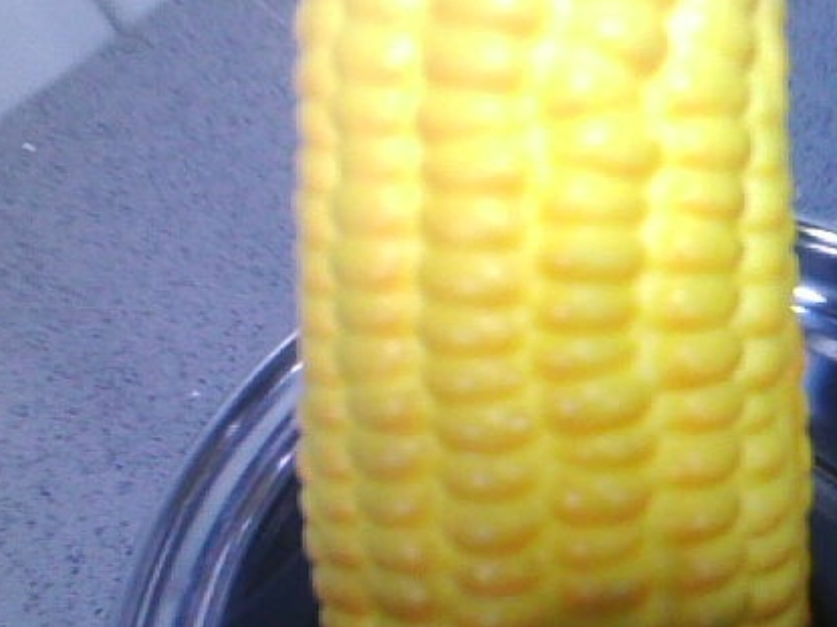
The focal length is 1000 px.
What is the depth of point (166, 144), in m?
0.479
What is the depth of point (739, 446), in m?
0.082
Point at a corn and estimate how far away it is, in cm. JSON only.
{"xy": [557, 454], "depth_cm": 7.7}
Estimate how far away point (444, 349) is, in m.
0.077
